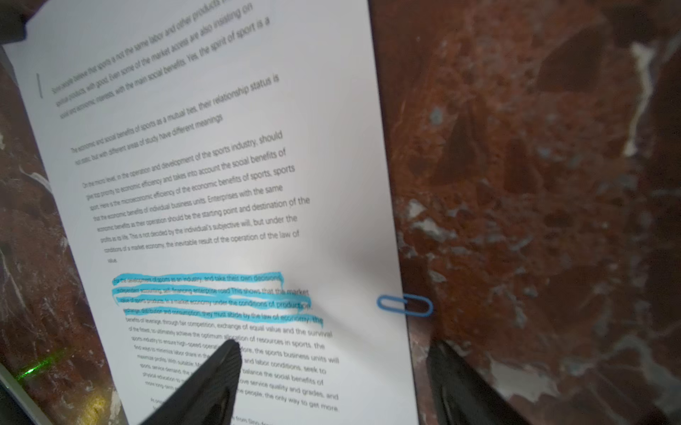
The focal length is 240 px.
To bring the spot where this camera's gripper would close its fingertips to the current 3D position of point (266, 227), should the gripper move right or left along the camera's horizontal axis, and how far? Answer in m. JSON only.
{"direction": "left", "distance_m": 0.031}

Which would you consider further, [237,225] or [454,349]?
[237,225]

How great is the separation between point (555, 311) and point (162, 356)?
0.206 m

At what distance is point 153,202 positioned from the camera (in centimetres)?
12.9

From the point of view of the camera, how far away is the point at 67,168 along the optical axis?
0.483 ft

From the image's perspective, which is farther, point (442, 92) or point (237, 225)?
point (237, 225)

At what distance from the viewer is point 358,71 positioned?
0.084m

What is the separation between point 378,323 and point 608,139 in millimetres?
92

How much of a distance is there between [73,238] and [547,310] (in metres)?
0.259

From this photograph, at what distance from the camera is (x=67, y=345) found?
0.632 feet

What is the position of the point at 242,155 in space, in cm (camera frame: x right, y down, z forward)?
(-4.0, -2.4, 10.6)

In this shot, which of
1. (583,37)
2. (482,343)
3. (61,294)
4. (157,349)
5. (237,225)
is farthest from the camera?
(61,294)

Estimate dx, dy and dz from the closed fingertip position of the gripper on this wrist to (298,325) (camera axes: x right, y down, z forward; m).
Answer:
(-0.017, -0.001, 0.019)

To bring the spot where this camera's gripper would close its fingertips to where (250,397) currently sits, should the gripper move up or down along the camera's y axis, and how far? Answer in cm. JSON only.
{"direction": "down", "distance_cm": 4.6}

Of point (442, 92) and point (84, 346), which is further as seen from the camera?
point (84, 346)

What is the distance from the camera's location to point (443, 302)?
0.091 m

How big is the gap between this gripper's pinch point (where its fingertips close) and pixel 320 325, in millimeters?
17

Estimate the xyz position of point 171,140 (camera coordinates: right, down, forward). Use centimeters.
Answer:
(-7.9, -3.4, 11.7)

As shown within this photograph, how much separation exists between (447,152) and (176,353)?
183mm

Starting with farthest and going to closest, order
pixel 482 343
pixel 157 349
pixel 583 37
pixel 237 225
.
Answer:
pixel 157 349
pixel 237 225
pixel 482 343
pixel 583 37

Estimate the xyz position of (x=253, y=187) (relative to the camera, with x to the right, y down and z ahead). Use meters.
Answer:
(-0.035, -0.011, 0.107)

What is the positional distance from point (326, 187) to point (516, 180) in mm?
65

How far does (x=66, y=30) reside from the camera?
0.125m

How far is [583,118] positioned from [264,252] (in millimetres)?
121

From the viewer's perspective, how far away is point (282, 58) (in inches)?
3.62

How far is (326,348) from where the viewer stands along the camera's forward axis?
0.368ft

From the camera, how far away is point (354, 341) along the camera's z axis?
0.350 ft
